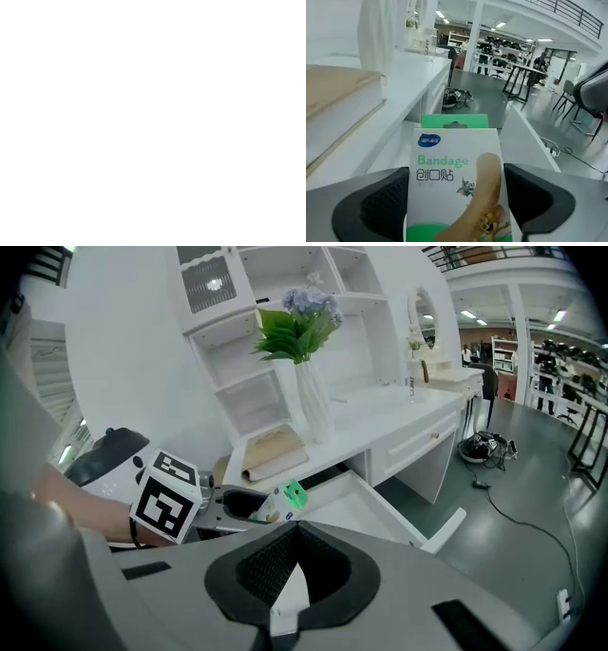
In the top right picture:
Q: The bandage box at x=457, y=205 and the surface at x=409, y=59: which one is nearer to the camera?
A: That would be the bandage box at x=457, y=205.
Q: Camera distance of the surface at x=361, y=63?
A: It's about 192 millimetres away.
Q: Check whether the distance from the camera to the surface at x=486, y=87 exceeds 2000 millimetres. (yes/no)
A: yes
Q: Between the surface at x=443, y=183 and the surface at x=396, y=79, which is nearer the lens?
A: The surface at x=443, y=183 is closer.
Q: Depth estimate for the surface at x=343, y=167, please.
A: It's about 88 millimetres away.
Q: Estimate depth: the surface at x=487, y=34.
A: Maybe 4227 millimetres.
